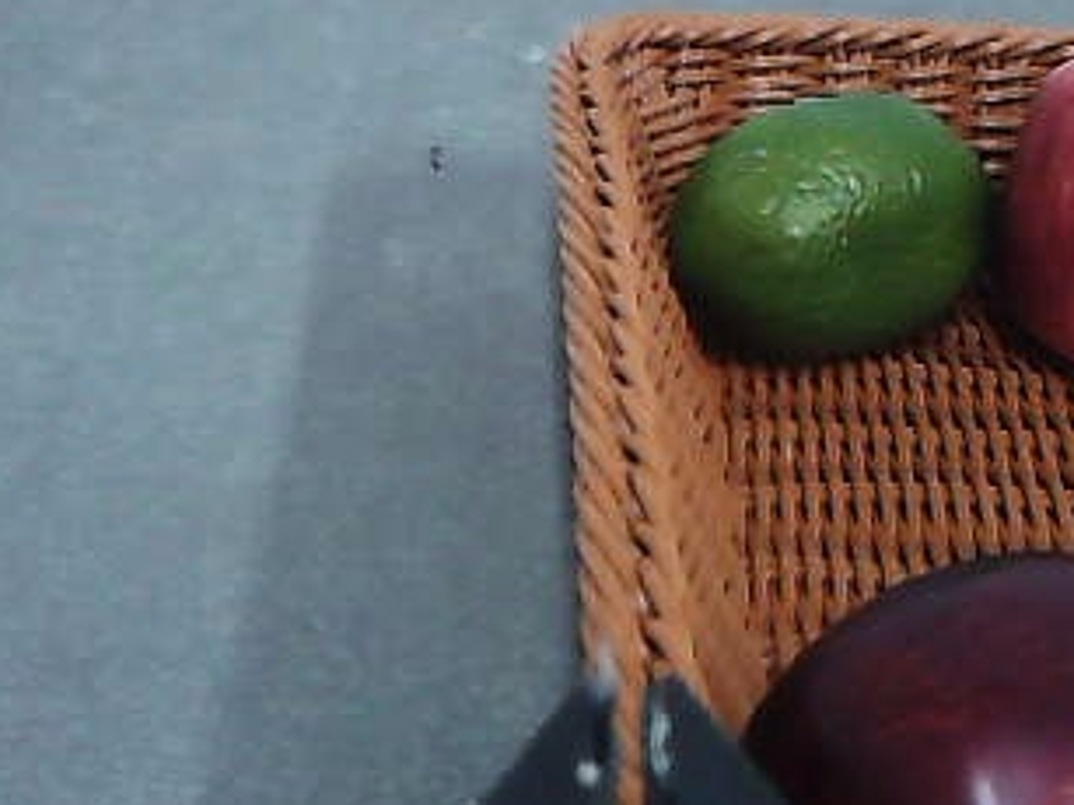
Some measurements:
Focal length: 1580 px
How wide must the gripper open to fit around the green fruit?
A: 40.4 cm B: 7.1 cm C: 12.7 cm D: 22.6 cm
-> B: 7.1 cm
